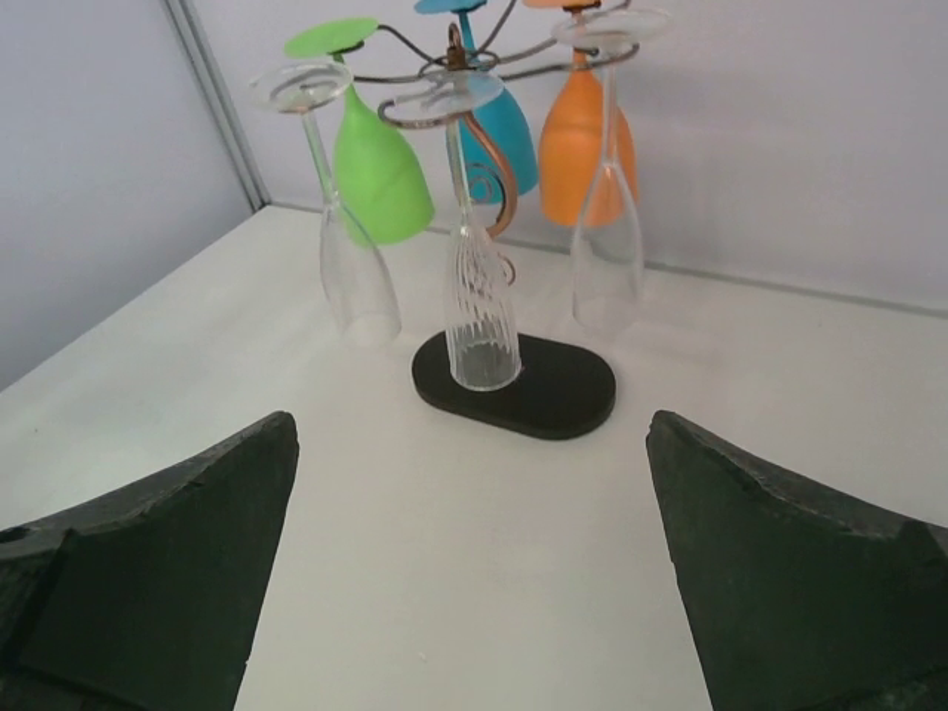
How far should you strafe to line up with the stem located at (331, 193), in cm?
left: 10.3 cm

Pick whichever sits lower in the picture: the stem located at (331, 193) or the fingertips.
the fingertips

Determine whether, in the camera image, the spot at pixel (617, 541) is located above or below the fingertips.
below

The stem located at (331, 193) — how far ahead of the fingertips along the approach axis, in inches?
10.7 in

